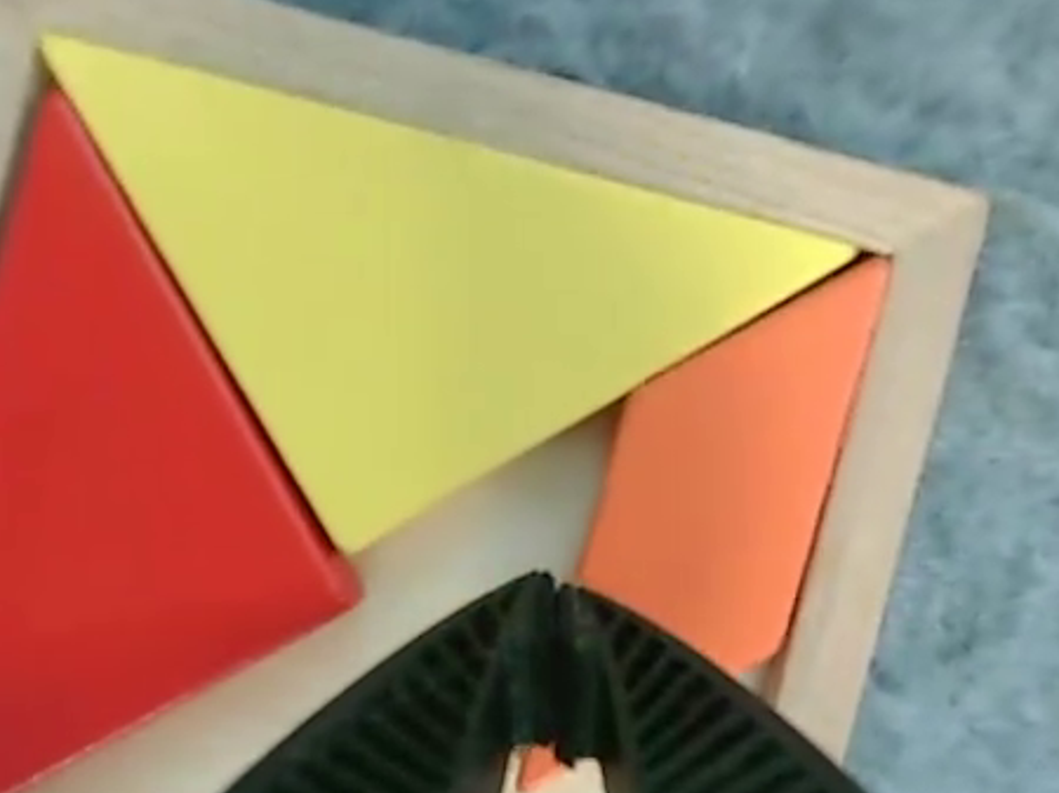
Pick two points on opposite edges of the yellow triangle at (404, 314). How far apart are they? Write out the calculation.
Physical size ~ 4.4 cm
Edge pixels: (343, 546), (451, 139)
Size in pixels = sqrt((451 - 343)**2 + (546 - 139)**2) = 421 px
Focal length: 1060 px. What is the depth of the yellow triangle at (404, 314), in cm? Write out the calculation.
Depth = focal length * physical size / size in pixels = 1060 * 4.4 / 421 = 11.1 cm
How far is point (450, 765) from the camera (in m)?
0.09
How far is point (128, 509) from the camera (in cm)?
11.2
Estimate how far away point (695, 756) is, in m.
0.09
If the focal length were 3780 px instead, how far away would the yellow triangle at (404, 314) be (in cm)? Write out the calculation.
Depth = focal length * physical size / size in pixels = 3780 * 4.4 / 421 = 39.5 cm
